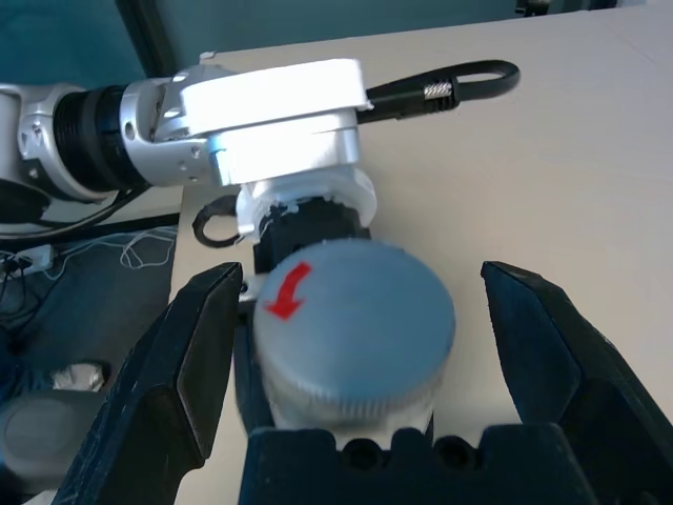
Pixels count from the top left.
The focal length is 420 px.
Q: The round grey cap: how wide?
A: ~2.0 in
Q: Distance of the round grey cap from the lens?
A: ~4.2 in
